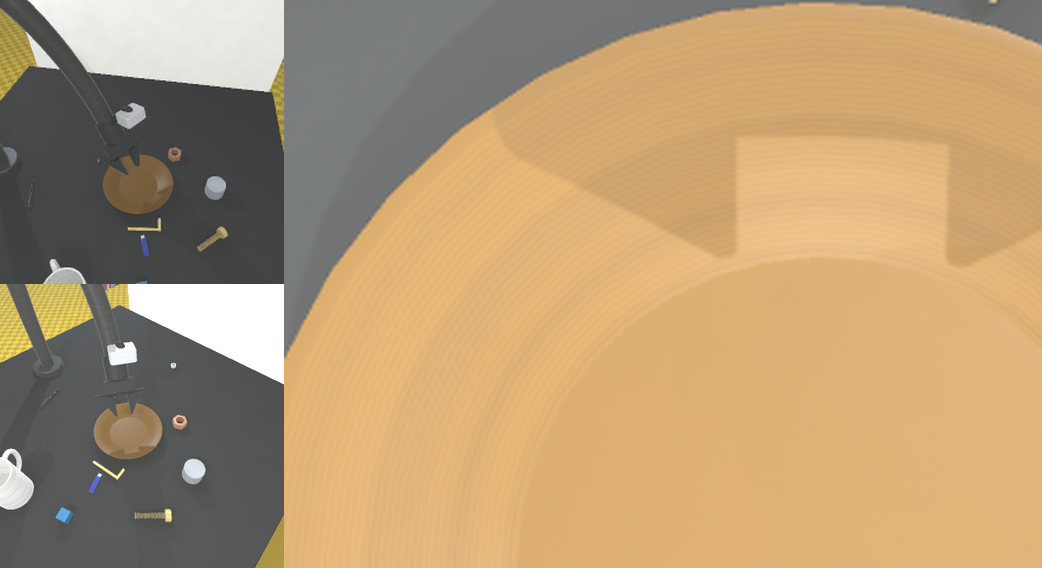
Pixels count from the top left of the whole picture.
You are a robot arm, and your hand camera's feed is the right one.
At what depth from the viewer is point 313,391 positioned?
0.198m

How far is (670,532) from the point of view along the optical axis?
0.202 m

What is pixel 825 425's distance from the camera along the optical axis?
204 mm

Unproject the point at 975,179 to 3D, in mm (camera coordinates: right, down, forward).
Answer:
(50, -17, 205)

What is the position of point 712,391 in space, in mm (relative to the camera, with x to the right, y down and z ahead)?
(8, 17, 208)

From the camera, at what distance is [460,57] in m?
0.232

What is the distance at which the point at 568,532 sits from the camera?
0.668 feet

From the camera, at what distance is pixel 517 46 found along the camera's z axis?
0.761ft

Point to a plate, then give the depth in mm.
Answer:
(825, 428), 204 mm

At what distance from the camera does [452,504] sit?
0.202 m

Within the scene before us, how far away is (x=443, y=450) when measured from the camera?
0.203 m
